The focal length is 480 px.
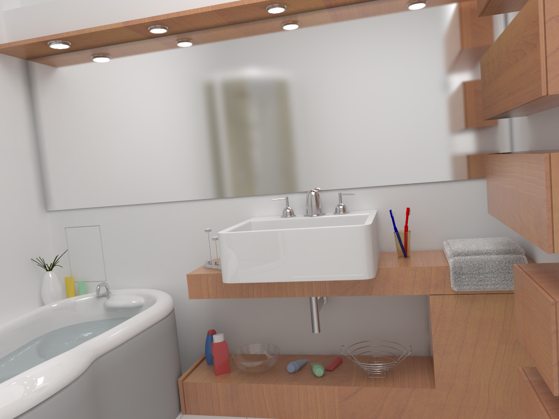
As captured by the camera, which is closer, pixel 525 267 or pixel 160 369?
pixel 525 267

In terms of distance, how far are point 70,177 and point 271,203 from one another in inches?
47.9

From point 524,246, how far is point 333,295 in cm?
86

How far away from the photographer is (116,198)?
276 cm

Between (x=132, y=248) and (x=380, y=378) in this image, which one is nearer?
(x=380, y=378)

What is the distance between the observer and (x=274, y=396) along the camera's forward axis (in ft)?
7.47

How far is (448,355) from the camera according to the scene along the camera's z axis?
81.2 inches

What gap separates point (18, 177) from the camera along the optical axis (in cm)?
269

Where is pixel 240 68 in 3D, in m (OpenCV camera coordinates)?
(-0.20, -0.73, 2.50)

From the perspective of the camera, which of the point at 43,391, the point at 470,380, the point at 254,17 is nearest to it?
the point at 43,391

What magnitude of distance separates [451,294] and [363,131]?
0.88 meters

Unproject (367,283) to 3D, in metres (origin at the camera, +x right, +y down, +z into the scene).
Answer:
(0.38, 0.32, 2.11)

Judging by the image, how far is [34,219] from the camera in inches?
110

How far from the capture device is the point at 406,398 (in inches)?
83.6

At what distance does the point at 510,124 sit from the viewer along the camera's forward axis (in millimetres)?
2223

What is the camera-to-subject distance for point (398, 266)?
209cm

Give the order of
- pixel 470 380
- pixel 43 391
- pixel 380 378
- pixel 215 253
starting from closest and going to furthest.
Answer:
pixel 43 391 → pixel 470 380 → pixel 380 378 → pixel 215 253

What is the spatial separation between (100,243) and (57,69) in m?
1.03

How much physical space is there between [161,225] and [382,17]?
62.4 inches

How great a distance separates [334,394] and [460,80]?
156 centimetres

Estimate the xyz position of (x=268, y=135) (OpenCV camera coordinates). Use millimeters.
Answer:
(-58, -383, 2507)

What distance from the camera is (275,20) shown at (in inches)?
95.8

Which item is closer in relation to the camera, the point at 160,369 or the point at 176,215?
the point at 160,369
